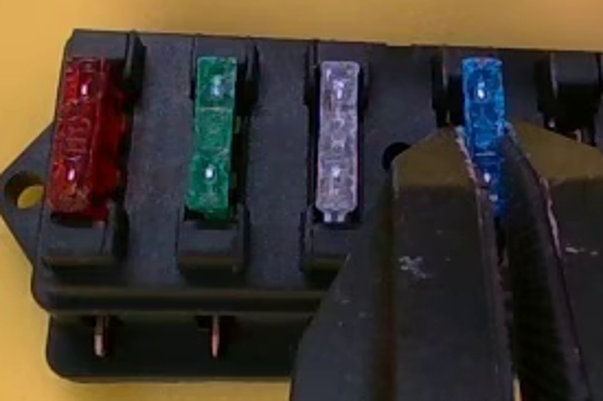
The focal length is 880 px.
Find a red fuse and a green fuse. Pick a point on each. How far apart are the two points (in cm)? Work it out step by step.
Red fuse: at (88, 130), depth ~ 11.8 cm
Green fuse: at (215, 93), depth ~ 12.2 cm
Offset across the image ~ 1.7 cm
Depth offset = 12.2 - 11.8 = 0.4 cm
Distance = sqrt(offset across the image**2 + depth offset**2) = sqrt(1.7**2 + 0.4**2) = 1.7 cm
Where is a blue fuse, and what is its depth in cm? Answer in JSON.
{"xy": [483, 82], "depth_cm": 11.9}
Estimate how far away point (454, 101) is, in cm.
12.6
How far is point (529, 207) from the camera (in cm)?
7.9
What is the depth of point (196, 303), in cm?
11.7
